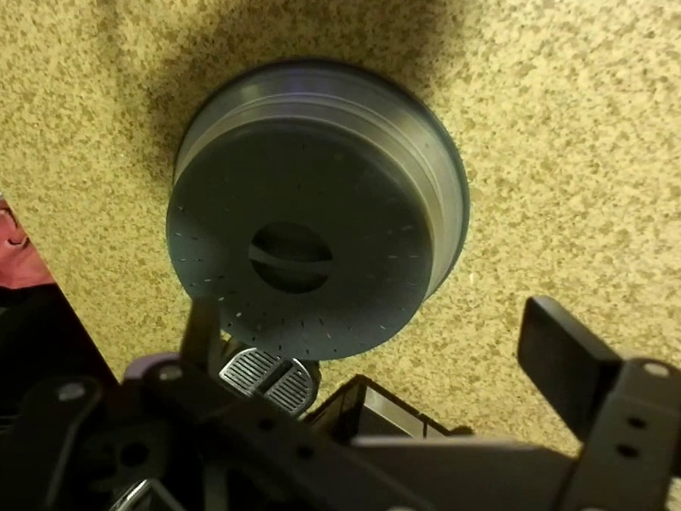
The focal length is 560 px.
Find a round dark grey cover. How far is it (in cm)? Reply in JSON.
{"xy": [305, 165], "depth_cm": 38.4}
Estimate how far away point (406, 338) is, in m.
0.548
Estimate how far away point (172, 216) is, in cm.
43.8
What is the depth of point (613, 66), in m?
0.380
